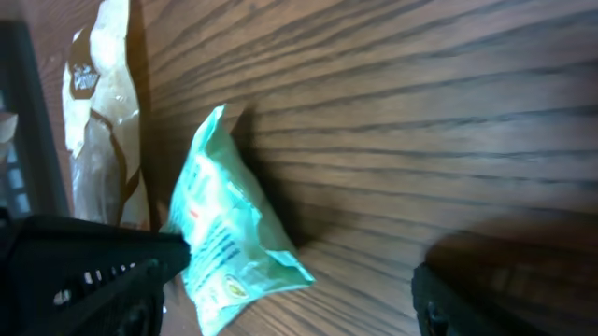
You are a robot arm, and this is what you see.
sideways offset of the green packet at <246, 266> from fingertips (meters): left by 0.019
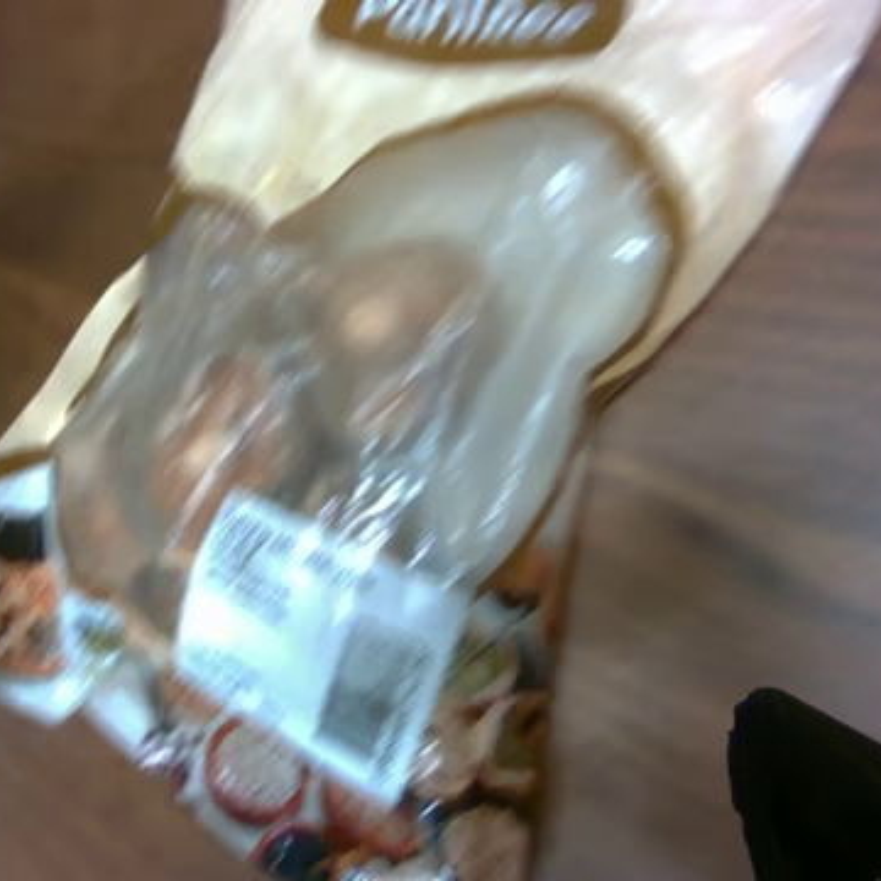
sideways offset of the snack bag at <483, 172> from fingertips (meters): right by 0.025
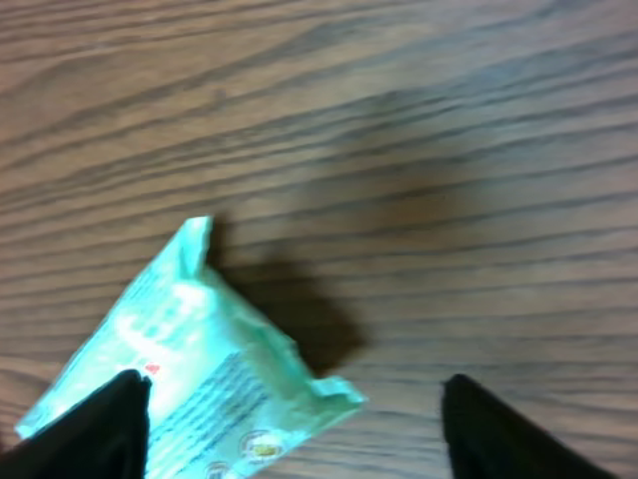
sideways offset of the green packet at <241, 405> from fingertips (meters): left by 0.020
